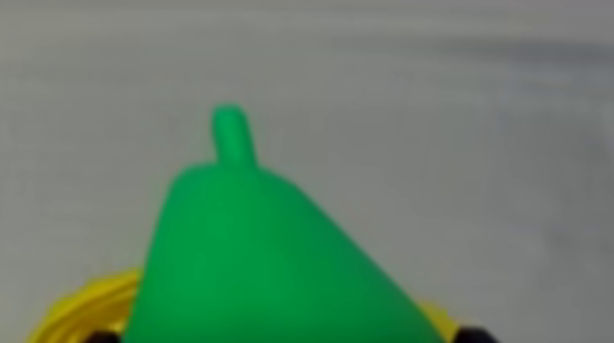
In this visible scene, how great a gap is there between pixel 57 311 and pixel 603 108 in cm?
37.9

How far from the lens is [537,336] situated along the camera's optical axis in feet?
1.258

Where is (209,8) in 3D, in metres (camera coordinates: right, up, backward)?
(-0.062, 0.104, -0.462)

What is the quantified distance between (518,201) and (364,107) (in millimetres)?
108

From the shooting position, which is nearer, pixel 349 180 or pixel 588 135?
pixel 349 180

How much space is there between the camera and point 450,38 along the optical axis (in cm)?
48.3

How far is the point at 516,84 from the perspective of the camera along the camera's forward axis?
1.552ft

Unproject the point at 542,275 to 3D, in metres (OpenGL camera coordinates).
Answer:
(0.135, -0.059, -0.404)

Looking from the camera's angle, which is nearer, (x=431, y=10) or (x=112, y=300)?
(x=112, y=300)

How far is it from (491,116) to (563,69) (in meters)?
0.075

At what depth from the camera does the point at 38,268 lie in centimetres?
36.3

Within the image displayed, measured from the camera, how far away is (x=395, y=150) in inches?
17.06

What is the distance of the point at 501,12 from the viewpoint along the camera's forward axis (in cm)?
48.1

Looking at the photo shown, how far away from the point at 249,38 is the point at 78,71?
0.108 metres

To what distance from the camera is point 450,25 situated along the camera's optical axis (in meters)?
0.484

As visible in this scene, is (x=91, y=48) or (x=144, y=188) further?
(x=91, y=48)

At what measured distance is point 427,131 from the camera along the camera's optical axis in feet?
1.456
